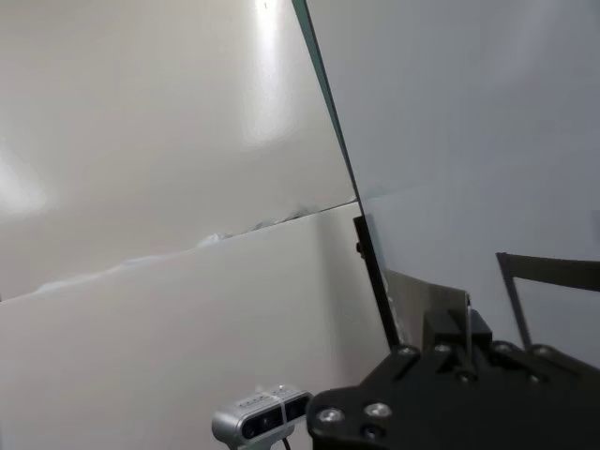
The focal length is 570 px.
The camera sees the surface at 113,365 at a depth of 1.06m.
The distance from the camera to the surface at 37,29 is 1.33m.
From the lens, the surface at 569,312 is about 0.32m away.
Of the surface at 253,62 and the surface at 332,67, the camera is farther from the surface at 253,62.
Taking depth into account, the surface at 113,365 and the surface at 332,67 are 0.67m apart.
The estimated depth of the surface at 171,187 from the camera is 1.23m.
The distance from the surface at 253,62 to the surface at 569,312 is 1.07m.
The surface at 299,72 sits 1.26m from the camera.
